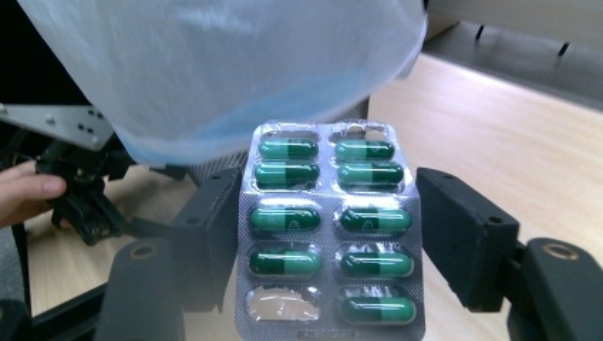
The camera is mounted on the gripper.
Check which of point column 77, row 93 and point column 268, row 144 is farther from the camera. Point column 77, row 93.
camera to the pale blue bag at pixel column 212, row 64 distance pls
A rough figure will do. 14 centimetres.
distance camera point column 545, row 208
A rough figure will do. 29 centimetres.
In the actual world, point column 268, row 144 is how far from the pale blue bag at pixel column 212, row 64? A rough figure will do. 7 centimetres.
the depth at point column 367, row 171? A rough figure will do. 9 centimetres.
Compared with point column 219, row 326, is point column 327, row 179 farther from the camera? No.
